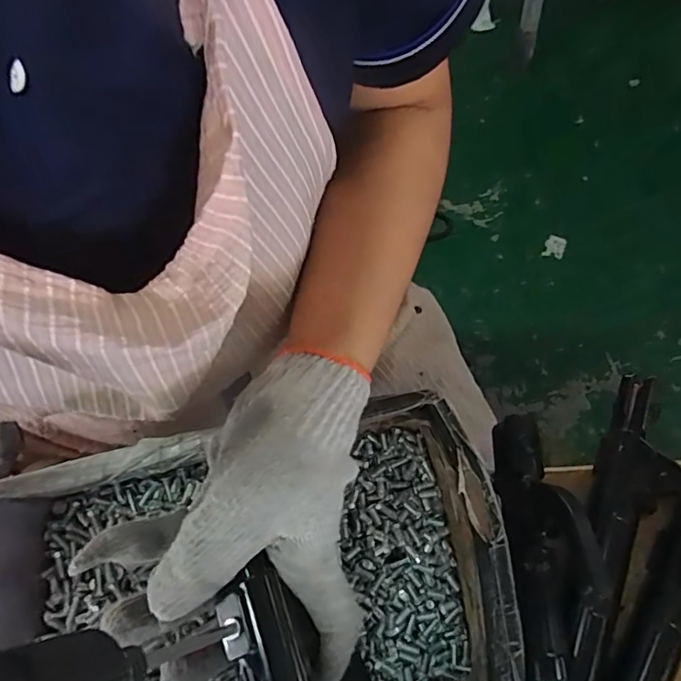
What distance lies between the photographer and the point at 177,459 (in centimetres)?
30.8

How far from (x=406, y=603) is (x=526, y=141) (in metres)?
1.442

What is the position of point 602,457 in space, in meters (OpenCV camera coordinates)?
(0.160, 0.071, 0.296)

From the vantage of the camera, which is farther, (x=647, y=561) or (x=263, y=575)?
(x=647, y=561)

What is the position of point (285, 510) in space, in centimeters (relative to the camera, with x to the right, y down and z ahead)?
(-2.1, 7.2, 22.9)

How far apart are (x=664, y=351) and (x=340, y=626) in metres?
1.144

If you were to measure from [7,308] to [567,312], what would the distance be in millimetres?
1117

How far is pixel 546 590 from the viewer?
258mm

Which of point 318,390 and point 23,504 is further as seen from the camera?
point 23,504

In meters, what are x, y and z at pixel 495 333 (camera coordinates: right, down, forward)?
(0.358, -0.015, 1.164)

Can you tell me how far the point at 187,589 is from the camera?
228 millimetres

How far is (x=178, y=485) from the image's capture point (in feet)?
1.098

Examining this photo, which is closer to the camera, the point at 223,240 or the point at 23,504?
the point at 223,240

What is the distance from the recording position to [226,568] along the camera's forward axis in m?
0.228

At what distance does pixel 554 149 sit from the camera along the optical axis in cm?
138.9

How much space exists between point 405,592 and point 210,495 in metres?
0.124

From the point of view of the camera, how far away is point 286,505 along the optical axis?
22.9cm

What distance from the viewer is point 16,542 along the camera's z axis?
0.315 m

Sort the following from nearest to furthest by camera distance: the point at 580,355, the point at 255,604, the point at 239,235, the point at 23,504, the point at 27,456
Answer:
the point at 239,235, the point at 255,604, the point at 23,504, the point at 27,456, the point at 580,355

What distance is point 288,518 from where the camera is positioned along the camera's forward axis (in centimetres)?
22.9

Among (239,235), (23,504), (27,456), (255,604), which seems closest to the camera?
(239,235)

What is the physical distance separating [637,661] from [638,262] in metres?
1.296

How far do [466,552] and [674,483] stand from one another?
12.3cm
